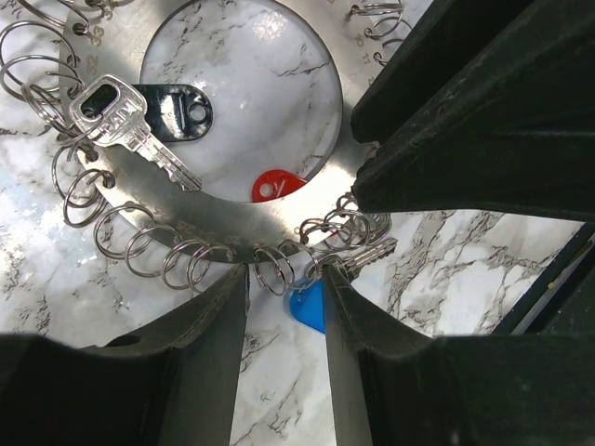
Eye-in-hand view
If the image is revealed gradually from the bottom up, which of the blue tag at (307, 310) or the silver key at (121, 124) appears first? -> the blue tag
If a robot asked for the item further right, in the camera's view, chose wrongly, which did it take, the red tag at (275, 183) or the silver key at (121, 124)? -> the silver key
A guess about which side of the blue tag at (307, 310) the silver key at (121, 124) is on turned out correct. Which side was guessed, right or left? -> left
